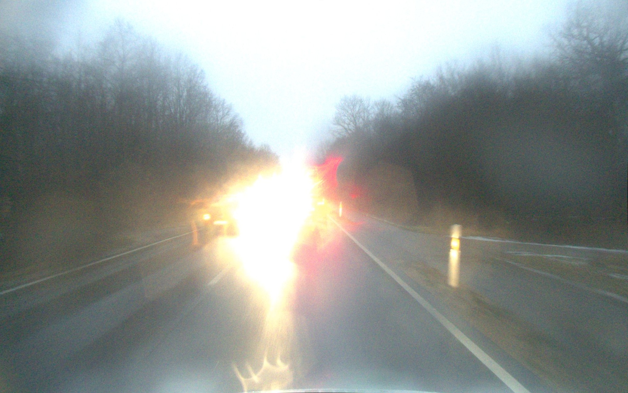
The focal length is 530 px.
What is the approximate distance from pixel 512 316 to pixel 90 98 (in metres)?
35.4

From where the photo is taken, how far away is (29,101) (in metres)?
22.3

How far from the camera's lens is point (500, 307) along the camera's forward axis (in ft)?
26.0

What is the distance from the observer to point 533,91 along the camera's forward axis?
2449 cm

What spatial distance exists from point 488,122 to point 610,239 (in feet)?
29.2

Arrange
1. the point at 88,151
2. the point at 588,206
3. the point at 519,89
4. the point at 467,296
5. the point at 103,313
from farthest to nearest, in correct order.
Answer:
the point at 88,151 → the point at 588,206 → the point at 519,89 → the point at 467,296 → the point at 103,313

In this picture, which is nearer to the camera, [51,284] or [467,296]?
[467,296]

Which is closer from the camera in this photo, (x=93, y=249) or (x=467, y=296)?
(x=467, y=296)

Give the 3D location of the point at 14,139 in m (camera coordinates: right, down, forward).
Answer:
(-12.40, -2.10, 21.47)

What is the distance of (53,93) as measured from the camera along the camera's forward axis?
80.2 feet

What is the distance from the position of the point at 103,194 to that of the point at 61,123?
10.2m

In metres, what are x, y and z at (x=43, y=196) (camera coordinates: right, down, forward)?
(-12.20, 0.12, 23.34)

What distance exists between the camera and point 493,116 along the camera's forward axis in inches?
1081

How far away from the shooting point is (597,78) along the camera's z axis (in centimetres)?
2661

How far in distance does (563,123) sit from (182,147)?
100 ft

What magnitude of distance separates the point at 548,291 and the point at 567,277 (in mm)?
2781

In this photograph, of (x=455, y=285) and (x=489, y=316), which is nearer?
(x=489, y=316)

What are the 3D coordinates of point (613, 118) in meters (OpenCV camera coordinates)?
(15.20, -3.70, 27.30)

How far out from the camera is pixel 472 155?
30.7 meters

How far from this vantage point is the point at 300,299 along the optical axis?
7.85 meters

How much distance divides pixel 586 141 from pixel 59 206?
2638cm

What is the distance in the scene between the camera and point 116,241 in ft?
65.0

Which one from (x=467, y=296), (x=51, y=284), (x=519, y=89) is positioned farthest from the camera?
(x=519, y=89)
